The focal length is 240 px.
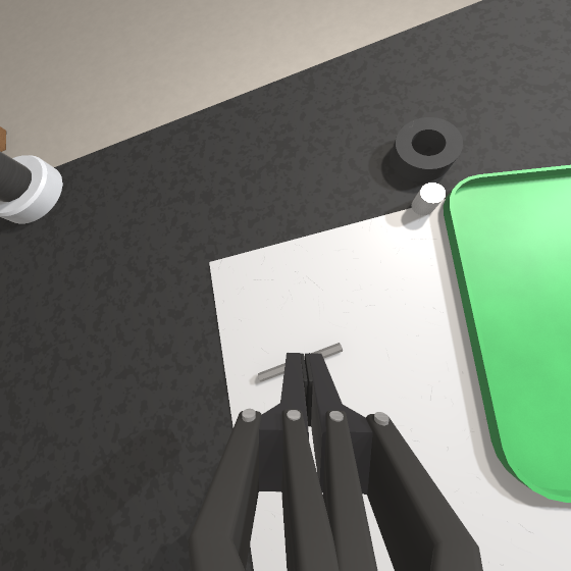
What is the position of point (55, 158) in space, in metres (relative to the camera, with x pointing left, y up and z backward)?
(1.625, 0.897, -1.674)

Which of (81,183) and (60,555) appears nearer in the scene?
(60,555)

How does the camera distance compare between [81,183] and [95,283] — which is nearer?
[95,283]

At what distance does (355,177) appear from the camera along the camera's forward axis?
26.1 centimetres

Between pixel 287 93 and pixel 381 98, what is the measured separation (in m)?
0.117

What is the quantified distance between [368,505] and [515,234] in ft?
0.878

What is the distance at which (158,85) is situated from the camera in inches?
67.46

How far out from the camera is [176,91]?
1673 millimetres

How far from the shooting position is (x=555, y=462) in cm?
17.6

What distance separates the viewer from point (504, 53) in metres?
0.274

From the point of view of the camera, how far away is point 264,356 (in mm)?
226

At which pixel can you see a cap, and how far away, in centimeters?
(428, 199), 21.9 centimeters

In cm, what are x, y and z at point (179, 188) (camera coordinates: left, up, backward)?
(12.9, 11.9, -29.0)

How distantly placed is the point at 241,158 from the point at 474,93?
0.275 m

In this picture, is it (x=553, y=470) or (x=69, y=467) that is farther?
(x=69, y=467)

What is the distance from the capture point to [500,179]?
0.232m

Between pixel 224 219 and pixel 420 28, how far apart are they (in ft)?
1.143

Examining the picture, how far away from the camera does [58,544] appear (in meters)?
0.212
